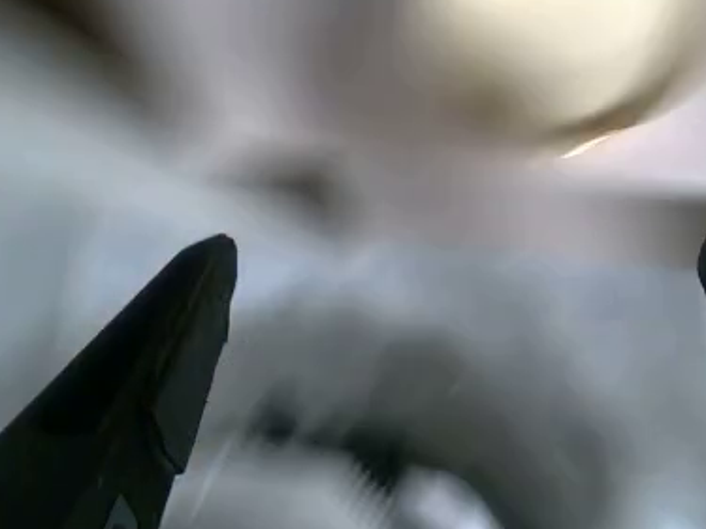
<question>The surface at (652, 496) or the dish seen at (552, 23), farther from camera?</question>
<answer>My answer is the surface at (652, 496).</answer>
<question>Is the surface at (467, 266) less than 2000 millimetres out from the lens?</question>
<answer>yep</answer>
<question>Which sits in front relative to the camera, the surface at (652, 66) or the surface at (430, 518)?</question>
<answer>The nearer one is the surface at (652, 66).</answer>
<question>Quick one: the surface at (539, 2) or the surface at (2, 351), which is farther out from the camera?</question>
<answer>The surface at (2, 351) is more distant.</answer>
